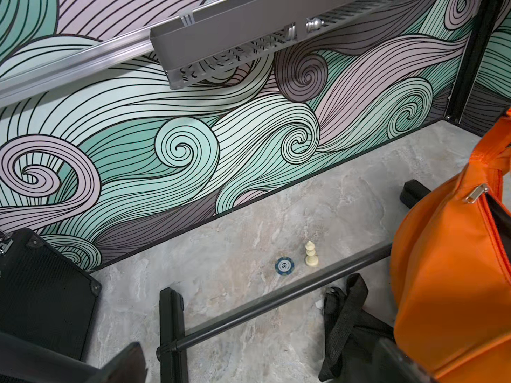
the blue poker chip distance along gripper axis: 33.2 cm
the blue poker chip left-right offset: right by 5.6 cm
